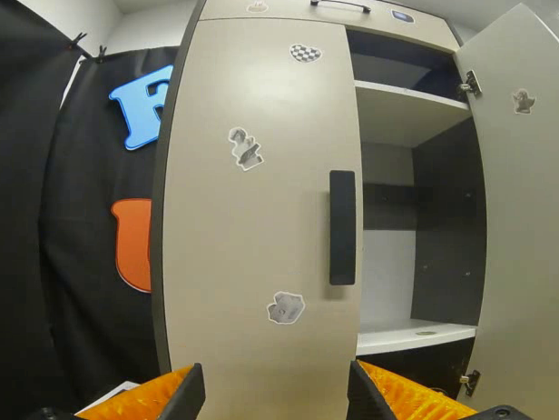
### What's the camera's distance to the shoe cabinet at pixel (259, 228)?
33.0 centimetres

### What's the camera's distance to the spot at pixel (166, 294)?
31.4 centimetres

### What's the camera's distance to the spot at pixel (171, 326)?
31.1 centimetres

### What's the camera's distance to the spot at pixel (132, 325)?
67.0 centimetres

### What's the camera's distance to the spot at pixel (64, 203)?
67.4 centimetres

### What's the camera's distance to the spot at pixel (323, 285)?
32.7 centimetres

